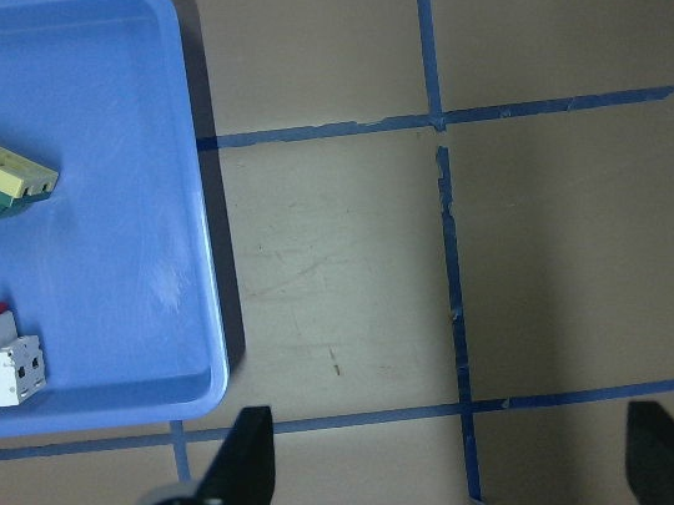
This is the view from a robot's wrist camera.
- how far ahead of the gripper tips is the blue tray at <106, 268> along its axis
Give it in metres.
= 0.295
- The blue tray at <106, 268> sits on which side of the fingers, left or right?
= left
